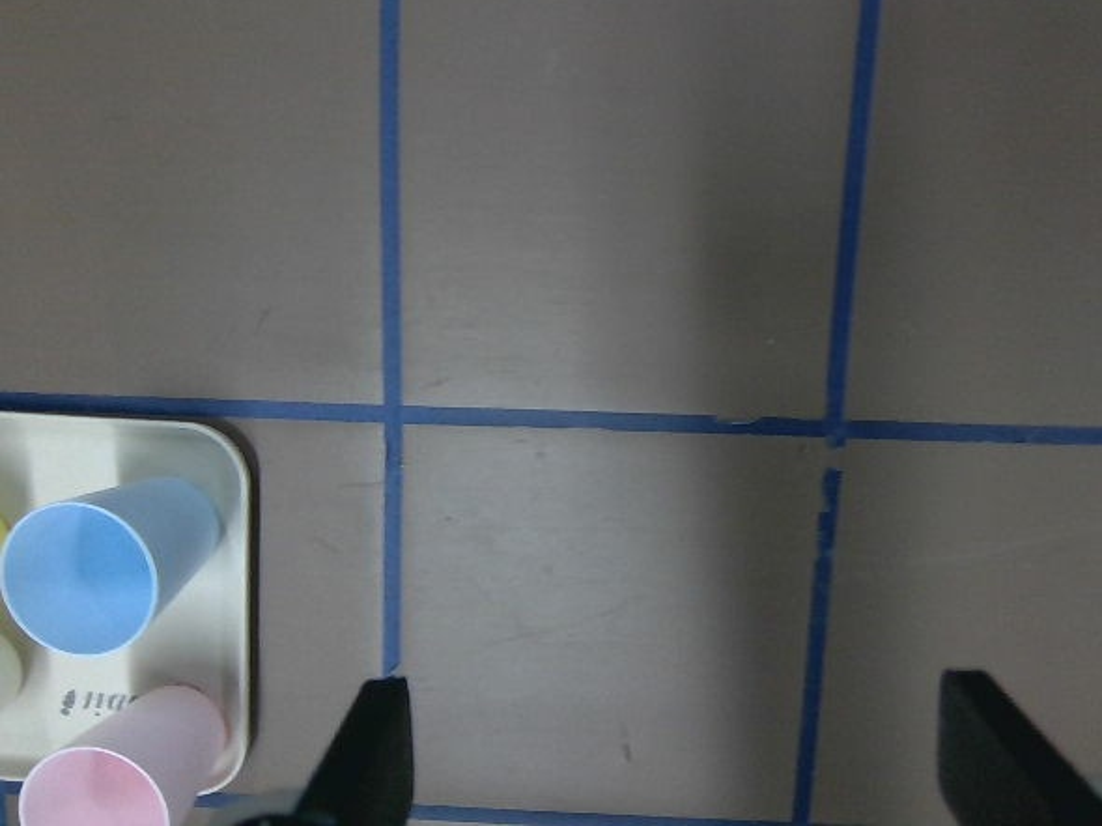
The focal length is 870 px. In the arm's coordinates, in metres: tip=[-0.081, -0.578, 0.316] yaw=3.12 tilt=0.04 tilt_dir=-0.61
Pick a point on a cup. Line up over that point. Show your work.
Cup: pixel (94, 565)
Where the gripper would land: (650, 432)
Offset right in the image ≈ -0.298 m
Offset up in the image ≈ -0.062 m
Image right, in the arm's axes = (cos(yaw), sin(yaw)) = (cos(3.12), sin(3.12)) = (-1.000, 0.022)
Image up, in the arm's axes = (-sin(yaw), cos(yaw)) = (-0.022, -1.000)
Move = offset right × image right + offset up × image up = -0.298 × (-1.000, 0.022) + (-0.062) × (-0.022, -1.000) = (0.299, 0.055) m
Target = tip + move = (-0.081, -0.578) + (0.299, 0.055) = (0.218, -0.523) m
Length of the move = √(0.299² + 0.055²) = 0.304 m
Lined up to begin with (within 0.02 m)? 0.304 ≥ 0.02, so no
